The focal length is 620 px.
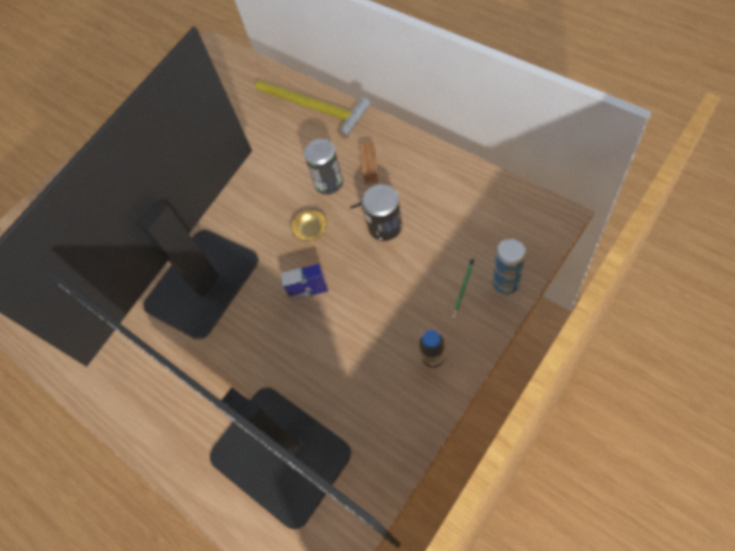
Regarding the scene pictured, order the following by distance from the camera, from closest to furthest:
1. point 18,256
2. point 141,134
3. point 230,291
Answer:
point 18,256, point 141,134, point 230,291

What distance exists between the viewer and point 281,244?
1.328 m

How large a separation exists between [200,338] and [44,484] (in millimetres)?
1063

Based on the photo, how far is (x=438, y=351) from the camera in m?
1.101

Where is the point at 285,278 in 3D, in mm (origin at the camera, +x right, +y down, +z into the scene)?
(-158, 5, 1204)

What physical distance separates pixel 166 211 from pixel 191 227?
0.126 m

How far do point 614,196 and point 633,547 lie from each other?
3.061 ft

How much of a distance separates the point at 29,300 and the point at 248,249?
480mm

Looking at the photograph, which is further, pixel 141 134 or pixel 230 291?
pixel 230 291

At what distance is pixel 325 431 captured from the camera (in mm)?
1126

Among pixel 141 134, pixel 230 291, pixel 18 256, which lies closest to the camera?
pixel 18 256

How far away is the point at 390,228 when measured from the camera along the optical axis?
49.48 inches

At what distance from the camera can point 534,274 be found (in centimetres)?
122.4

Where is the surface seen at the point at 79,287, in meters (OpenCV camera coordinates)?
(-0.460, 0.018, 0.995)

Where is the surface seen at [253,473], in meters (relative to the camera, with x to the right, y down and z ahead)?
(-0.199, 0.347, 1.108)

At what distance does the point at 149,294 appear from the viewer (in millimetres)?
1302

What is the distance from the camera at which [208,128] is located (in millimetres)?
1116

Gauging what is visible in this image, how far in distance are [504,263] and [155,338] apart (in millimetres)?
709

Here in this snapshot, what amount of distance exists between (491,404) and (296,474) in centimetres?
90.4

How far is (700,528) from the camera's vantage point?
5.386 ft

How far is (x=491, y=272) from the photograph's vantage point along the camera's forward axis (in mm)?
1237

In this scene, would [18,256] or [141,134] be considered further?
[141,134]
